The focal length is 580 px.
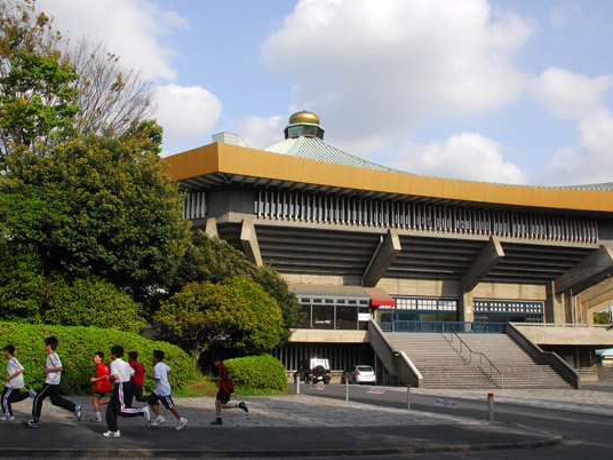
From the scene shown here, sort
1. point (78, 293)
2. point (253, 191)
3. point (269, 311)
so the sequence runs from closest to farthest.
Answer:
1. point (78, 293)
2. point (269, 311)
3. point (253, 191)

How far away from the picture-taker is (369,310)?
40748 millimetres

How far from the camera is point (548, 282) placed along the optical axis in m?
47.5

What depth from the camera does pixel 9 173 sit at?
22481mm

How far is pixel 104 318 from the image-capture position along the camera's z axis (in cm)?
2161

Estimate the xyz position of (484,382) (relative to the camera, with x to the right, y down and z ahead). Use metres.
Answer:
(10.15, 8.72, 32.80)

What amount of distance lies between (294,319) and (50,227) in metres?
13.7

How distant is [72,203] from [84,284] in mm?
3088

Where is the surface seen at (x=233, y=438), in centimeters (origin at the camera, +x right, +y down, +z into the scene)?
(-143, 410, 1140)

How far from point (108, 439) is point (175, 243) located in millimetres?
14064

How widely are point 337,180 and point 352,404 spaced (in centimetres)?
1953

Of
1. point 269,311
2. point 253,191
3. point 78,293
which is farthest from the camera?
point 253,191

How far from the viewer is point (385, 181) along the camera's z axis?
38.5 metres

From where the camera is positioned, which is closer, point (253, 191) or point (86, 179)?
point (86, 179)

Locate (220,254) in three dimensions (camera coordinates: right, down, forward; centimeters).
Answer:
(-439, 125, 2953)

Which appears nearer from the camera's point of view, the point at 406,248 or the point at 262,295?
the point at 262,295

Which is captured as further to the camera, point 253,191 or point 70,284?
point 253,191

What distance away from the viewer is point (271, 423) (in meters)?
14.1

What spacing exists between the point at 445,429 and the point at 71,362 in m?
11.4

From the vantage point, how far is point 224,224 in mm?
37229

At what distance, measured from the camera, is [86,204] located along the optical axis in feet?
72.9

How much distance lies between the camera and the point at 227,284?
27.1m

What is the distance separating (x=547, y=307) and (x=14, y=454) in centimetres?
4567
